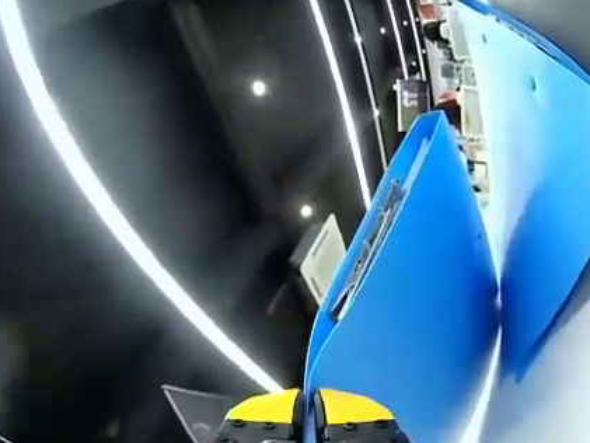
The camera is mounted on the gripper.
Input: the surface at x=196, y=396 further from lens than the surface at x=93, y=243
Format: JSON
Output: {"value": false}
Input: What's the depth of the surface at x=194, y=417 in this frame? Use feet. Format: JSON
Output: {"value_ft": 2.5}
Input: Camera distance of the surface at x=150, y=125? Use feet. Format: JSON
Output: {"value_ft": 6.7}
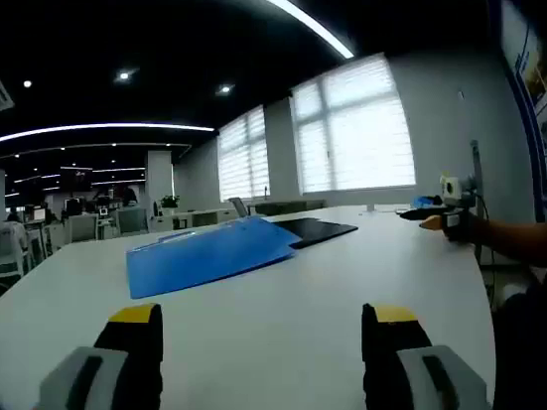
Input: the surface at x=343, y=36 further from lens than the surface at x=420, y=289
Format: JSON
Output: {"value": true}
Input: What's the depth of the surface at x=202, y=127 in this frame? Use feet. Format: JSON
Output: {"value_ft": 13.9}
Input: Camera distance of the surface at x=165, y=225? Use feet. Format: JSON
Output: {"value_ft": 9.8}
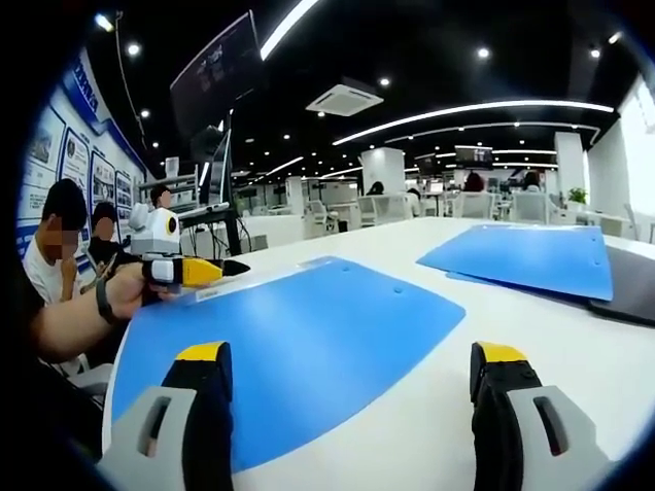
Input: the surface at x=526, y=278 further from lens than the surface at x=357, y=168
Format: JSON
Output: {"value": false}
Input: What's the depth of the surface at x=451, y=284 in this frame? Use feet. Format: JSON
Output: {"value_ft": 0.8}
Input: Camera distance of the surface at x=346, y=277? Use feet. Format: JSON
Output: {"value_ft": 0.9}
